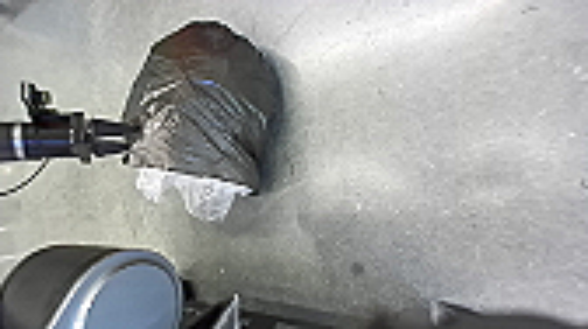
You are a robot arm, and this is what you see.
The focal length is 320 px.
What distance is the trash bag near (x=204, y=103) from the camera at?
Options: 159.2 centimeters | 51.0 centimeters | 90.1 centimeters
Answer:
51.0 centimeters
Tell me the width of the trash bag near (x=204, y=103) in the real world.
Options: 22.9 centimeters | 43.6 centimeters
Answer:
22.9 centimeters
